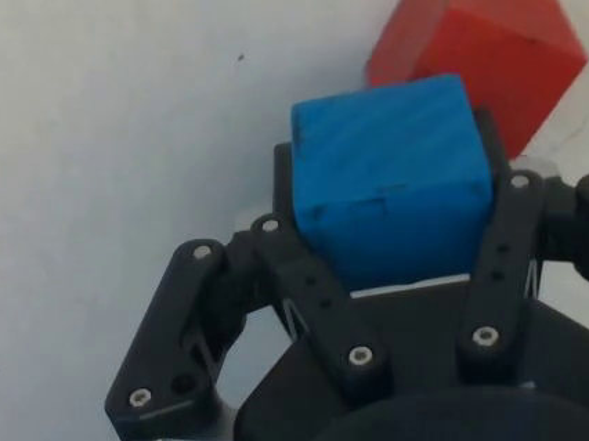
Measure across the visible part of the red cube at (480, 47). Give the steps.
Real span: about 6.6 cm
Edge pixels: (397, 5), (564, 91)
Span in the image = sqrt((564 - 397)^2 + (91 - 5)^2) = 188 px
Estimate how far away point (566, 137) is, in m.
0.335
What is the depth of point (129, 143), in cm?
33.7
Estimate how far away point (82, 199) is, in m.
0.356
